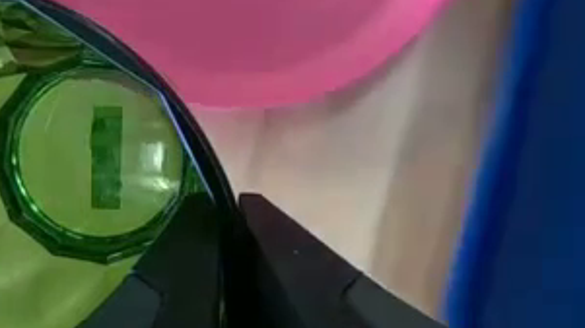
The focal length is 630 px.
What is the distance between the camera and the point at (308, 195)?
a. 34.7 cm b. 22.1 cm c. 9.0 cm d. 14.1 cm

a

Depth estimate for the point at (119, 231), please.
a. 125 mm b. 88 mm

a

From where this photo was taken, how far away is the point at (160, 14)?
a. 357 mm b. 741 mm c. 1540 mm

a

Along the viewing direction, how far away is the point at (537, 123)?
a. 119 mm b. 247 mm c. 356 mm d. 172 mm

c

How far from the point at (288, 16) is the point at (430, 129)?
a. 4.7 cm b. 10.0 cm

b

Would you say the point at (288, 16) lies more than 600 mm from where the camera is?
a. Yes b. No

b

